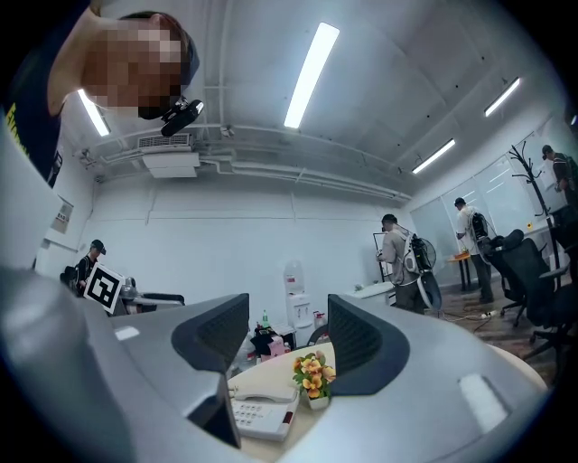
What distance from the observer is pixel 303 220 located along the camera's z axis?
2.519m

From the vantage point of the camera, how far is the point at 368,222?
3.028 m

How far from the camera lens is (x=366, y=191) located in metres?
2.830

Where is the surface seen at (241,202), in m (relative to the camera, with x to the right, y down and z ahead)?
(-0.817, -0.467, 2.299)

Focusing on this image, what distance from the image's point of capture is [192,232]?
1886mm

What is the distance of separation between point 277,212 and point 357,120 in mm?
2482

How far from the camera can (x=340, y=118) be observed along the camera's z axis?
2.148 metres

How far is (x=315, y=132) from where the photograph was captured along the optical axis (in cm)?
243.4

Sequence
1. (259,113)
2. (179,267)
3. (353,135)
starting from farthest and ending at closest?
1. (353,135)
2. (259,113)
3. (179,267)

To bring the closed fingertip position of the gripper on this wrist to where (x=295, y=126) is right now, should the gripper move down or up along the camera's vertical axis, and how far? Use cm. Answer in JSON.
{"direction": "up", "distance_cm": 129.5}

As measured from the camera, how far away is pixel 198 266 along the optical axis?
5.764ft

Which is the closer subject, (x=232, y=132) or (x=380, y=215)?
(x=232, y=132)

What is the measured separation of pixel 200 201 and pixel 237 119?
1551 mm

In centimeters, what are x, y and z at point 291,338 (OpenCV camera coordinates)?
(3.4, 125.8, 131.7)

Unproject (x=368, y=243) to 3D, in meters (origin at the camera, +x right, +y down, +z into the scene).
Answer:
(1.807, 0.335, 2.792)

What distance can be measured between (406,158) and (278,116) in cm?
361.4

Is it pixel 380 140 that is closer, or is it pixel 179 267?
pixel 179 267

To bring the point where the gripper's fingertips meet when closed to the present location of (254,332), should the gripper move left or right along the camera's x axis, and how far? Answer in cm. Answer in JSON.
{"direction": "left", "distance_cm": 42.2}

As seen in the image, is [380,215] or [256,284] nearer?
[256,284]

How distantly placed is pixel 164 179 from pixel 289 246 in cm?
270.2

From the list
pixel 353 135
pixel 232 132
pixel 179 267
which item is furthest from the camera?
pixel 353 135

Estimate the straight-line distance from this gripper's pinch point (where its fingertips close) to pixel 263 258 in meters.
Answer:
2.046

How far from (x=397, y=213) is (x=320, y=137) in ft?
10.913

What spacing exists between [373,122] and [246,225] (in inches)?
122.22

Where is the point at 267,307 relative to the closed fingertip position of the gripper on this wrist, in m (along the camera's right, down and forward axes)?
(-0.294, 1.098, 1.732)

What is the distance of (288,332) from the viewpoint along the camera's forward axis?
1.331m

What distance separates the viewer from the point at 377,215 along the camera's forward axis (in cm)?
324.6
